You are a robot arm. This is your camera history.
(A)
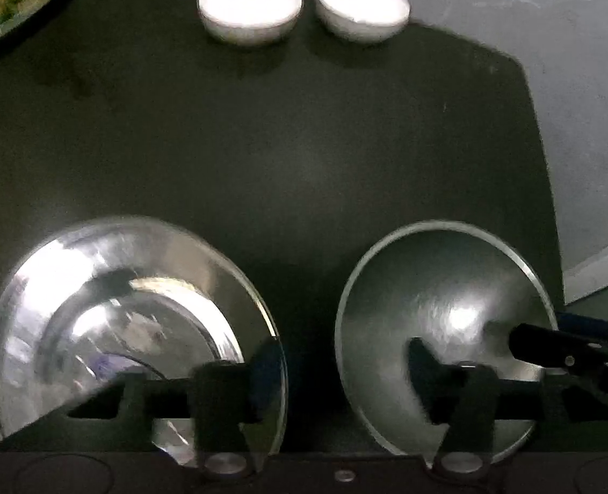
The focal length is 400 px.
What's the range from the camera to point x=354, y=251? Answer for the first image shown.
241 millimeters
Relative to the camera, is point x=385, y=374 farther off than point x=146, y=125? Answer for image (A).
no
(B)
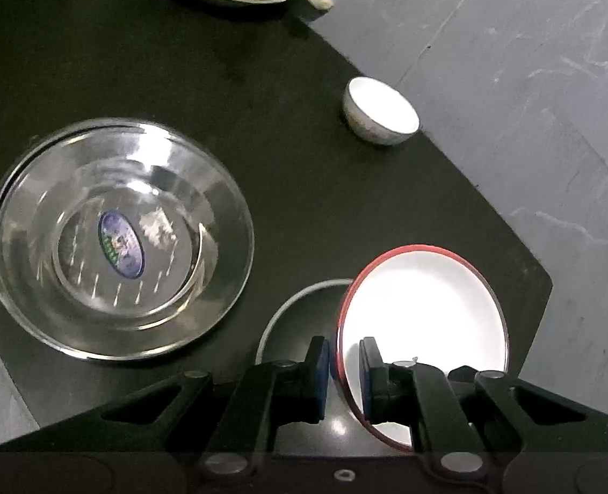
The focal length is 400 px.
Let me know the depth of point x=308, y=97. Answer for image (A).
284 millimeters
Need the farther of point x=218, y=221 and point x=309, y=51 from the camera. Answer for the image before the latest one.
point x=309, y=51
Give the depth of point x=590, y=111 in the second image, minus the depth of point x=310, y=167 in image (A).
66 millimeters
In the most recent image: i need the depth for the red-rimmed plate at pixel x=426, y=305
179 millimeters
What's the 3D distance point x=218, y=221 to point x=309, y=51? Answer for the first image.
171 millimeters
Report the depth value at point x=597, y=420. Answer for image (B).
61 millimeters
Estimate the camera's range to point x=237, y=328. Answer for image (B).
247 millimeters
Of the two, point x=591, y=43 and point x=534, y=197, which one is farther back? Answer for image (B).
point x=534, y=197
